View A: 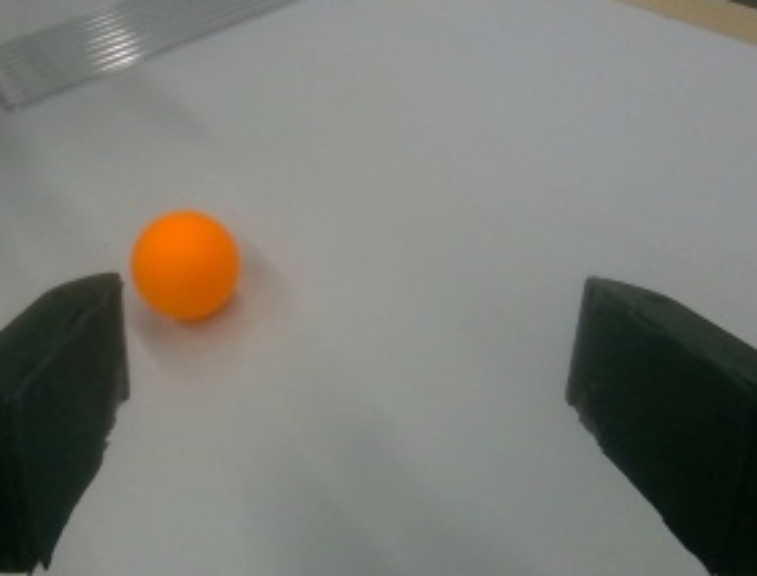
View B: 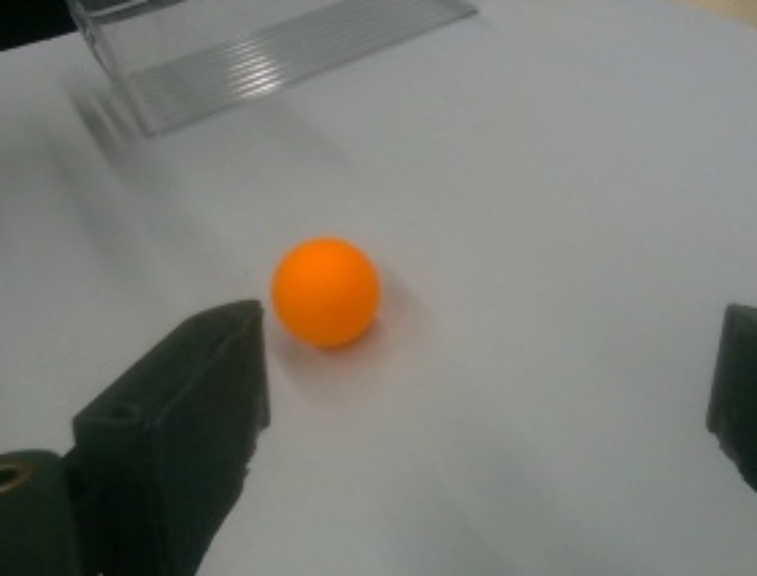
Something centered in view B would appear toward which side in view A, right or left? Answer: left
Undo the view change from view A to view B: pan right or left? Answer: right
